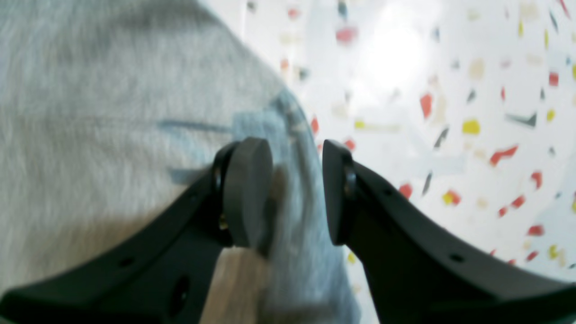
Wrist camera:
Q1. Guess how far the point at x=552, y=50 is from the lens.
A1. 15.5 centimeters

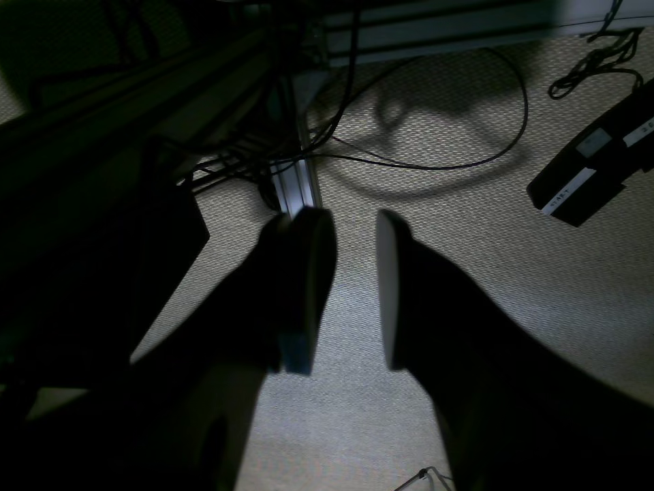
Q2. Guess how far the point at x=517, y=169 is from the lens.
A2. 60.4 centimeters

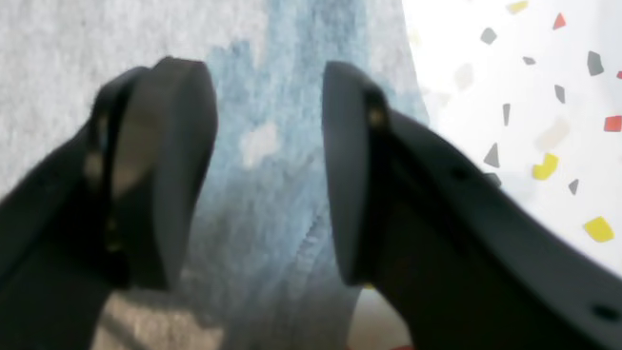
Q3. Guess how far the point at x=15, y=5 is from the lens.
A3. 17.4 centimeters

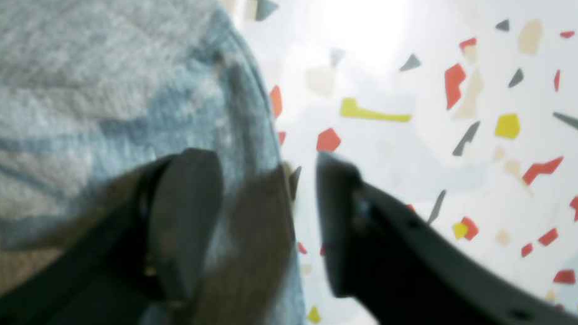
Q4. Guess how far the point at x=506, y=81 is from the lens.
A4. 14.5 centimeters

